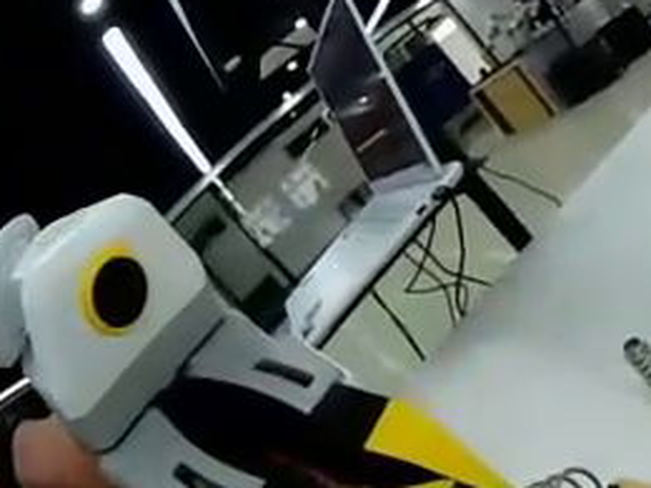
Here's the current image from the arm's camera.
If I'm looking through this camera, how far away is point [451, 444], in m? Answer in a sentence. The estimated depth of point [451, 444] from the camera is 0.141 meters.
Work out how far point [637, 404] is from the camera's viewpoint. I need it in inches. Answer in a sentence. The z-distance from the camera to point [637, 404] is 11.1 inches.
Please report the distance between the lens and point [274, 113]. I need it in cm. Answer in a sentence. Looking through the camera, point [274, 113] is about 568.2 centimeters away.
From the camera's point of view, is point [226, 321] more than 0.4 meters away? Nope.
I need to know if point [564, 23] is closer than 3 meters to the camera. Nope.
